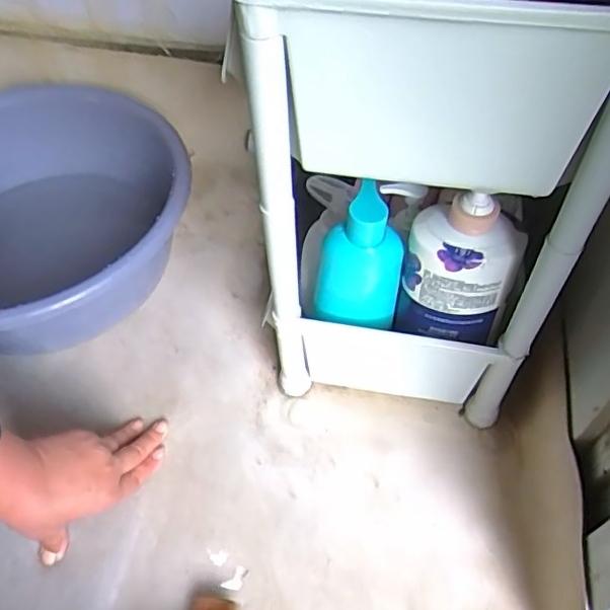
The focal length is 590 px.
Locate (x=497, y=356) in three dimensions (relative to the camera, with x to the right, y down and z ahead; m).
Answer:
(0.163, 0.043, 0.501)

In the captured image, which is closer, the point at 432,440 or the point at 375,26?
the point at 375,26

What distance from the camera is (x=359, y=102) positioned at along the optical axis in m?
0.342

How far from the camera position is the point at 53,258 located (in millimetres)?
824

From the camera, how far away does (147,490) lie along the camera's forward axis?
56.3 centimetres

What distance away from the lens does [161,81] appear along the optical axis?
788 mm

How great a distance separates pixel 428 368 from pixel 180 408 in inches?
10.19

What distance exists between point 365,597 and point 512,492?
0.171 m

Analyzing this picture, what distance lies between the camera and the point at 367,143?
1.194 feet

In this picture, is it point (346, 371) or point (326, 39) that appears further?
point (346, 371)

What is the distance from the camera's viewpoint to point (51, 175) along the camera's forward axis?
77.4 cm

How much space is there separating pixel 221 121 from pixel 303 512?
0.529m

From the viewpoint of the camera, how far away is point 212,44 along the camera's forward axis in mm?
725

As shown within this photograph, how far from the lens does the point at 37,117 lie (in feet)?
2.398

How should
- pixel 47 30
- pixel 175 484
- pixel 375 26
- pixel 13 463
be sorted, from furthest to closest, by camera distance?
pixel 47 30
pixel 175 484
pixel 13 463
pixel 375 26

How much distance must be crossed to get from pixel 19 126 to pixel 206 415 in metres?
0.439

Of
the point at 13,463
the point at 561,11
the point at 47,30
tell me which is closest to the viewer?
the point at 561,11

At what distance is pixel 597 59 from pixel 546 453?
0.360m

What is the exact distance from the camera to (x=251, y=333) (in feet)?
2.182

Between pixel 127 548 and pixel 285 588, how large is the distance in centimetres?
14.9

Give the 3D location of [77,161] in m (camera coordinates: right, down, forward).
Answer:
(-0.294, -0.185, 0.763)

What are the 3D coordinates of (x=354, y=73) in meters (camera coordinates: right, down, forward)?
(0.027, -0.128, 0.325)

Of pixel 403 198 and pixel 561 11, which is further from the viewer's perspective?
pixel 403 198
